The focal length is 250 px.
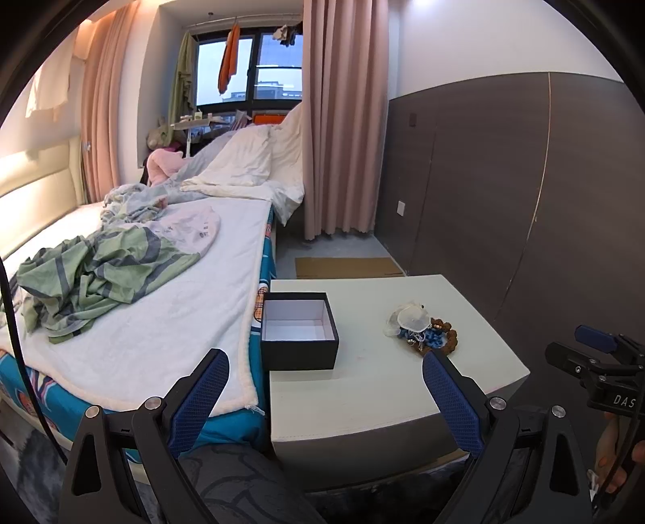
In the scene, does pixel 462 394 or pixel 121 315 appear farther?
pixel 121 315

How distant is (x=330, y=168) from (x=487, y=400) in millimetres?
1802

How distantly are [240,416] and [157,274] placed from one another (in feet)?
1.382

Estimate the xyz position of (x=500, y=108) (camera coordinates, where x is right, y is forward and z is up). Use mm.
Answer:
(684, 601, 669)

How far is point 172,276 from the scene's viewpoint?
1.667 feet

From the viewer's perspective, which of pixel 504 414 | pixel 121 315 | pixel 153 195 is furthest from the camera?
pixel 153 195

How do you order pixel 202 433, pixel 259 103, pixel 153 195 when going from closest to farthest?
pixel 202 433
pixel 153 195
pixel 259 103

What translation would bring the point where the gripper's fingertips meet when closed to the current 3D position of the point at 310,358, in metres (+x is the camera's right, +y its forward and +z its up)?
(-0.019, 0.195, -0.071)

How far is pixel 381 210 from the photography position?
1.911 meters

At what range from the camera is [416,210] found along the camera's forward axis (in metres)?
1.381

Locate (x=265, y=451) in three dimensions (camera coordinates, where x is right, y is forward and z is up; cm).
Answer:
(-8.0, 27.0, -23.1)

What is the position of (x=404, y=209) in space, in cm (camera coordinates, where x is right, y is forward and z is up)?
(52.9, 152.6, 46.6)

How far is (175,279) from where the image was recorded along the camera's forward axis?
1.649ft

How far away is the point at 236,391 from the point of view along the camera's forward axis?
288mm

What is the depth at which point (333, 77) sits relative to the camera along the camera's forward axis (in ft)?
4.300

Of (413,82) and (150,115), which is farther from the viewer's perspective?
(150,115)

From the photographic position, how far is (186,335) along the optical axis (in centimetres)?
36.3

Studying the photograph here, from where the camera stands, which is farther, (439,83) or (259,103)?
(259,103)

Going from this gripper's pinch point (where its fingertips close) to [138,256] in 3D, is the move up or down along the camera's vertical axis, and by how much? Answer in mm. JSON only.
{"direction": "up", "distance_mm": 93}

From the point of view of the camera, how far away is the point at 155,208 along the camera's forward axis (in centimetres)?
90.8

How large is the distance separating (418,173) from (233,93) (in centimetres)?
226.0

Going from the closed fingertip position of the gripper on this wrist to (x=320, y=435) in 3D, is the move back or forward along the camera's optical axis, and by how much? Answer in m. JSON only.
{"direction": "forward", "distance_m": 0.119}

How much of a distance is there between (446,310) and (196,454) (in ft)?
1.688

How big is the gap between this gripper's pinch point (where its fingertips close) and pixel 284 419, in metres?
0.196

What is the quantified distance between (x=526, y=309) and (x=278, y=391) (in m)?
0.819

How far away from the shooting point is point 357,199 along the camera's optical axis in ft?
6.101

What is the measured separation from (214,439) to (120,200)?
115.7 centimetres
